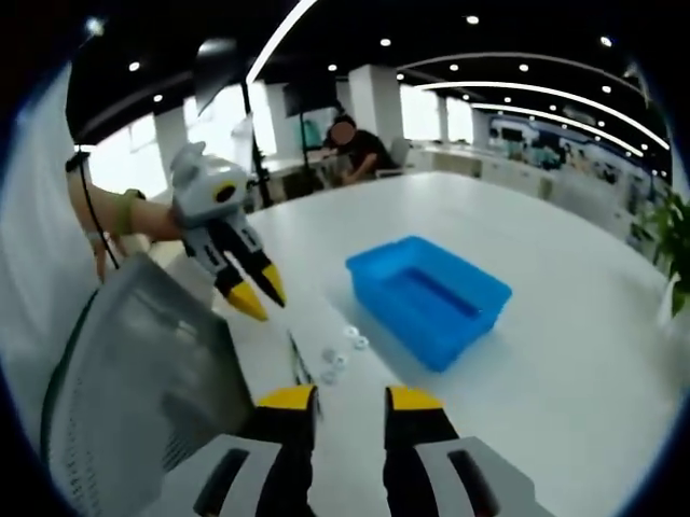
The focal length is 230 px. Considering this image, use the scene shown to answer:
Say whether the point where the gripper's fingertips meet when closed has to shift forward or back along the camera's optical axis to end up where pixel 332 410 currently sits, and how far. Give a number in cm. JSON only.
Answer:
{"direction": "forward", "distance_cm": 5.3}

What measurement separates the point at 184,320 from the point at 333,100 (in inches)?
76.33

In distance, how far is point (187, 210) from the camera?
0.176 meters

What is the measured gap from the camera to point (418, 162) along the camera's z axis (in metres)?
2.433

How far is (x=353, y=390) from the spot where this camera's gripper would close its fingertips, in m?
0.084

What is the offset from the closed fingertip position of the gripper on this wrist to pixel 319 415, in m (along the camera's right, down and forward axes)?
(-0.030, 0.063, 0.049)

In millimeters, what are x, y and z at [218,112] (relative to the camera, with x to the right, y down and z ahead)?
(-2266, -2827, 2734)

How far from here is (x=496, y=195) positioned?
0.709 m

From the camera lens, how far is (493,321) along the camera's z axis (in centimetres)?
21.1

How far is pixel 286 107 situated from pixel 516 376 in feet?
7.596

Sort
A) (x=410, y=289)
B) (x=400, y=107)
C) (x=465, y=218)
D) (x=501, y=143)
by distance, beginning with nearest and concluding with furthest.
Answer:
(x=410, y=289), (x=465, y=218), (x=400, y=107), (x=501, y=143)

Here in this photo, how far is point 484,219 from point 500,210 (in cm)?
13.1

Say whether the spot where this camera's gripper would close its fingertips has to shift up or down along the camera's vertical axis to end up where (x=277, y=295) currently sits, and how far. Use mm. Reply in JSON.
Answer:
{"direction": "up", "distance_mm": 39}

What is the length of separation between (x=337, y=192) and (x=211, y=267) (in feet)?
2.265

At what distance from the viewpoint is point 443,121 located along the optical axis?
15.127 ft

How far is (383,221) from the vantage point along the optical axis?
528mm

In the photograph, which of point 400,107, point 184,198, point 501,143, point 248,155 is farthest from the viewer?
point 501,143

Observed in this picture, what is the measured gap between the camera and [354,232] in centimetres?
48.9

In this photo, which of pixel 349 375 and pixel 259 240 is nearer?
pixel 349 375

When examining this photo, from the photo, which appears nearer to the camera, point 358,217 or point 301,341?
point 301,341

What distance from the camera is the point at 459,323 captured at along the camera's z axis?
0.245 meters

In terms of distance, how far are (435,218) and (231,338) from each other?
1.659 feet

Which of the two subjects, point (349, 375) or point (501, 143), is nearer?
point (349, 375)

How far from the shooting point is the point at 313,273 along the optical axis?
1.205 ft

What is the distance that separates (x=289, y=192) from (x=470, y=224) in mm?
2515

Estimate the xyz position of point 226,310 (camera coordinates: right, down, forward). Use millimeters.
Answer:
(-181, 54, 303)

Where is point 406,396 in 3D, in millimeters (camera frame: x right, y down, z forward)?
(25, 52, 84)
